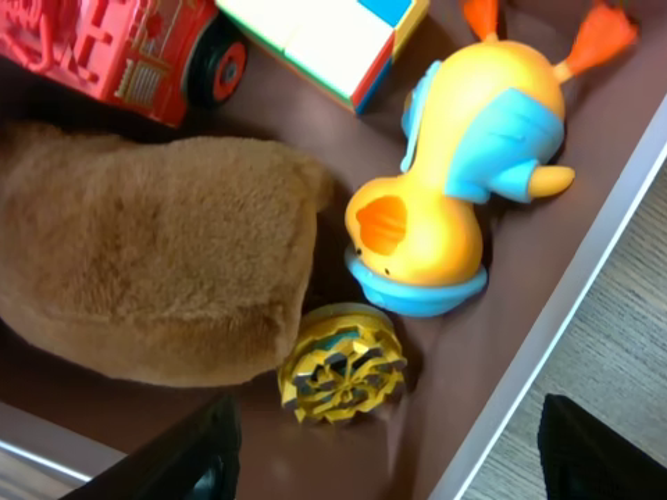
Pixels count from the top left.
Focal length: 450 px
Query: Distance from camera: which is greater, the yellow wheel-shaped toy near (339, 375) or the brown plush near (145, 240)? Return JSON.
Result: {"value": "yellow wheel-shaped toy"}
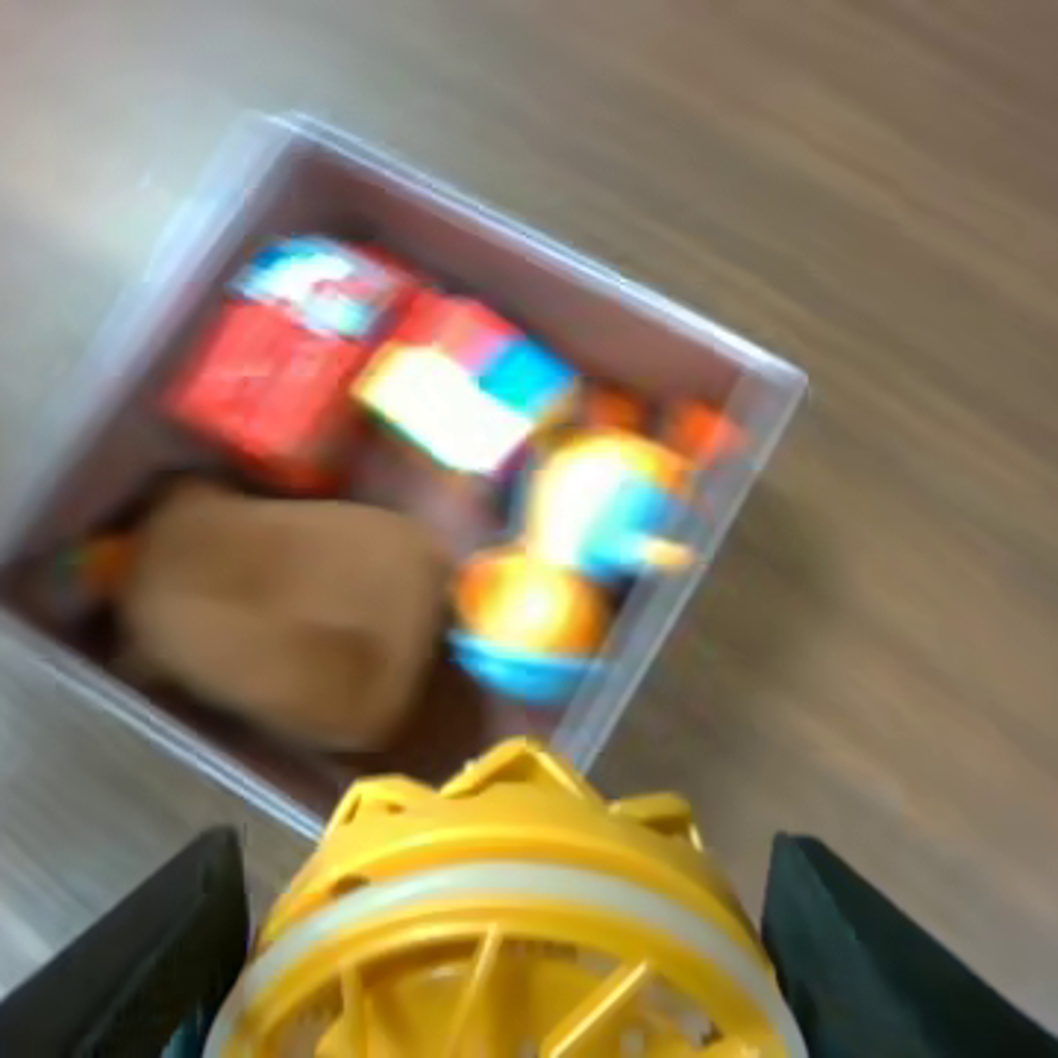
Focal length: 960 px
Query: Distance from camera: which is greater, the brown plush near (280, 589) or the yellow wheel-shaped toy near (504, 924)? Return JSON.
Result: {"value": "brown plush"}
